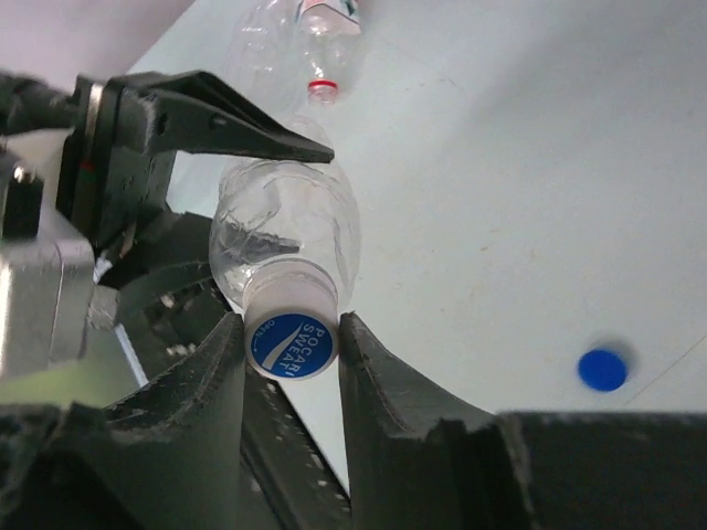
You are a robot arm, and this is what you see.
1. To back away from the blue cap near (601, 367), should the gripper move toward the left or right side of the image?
Left.
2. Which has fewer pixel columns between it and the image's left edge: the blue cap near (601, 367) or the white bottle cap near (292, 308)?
The white bottle cap.
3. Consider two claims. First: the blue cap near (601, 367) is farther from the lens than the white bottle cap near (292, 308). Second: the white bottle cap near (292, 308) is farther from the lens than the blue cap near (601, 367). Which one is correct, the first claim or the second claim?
The first claim.
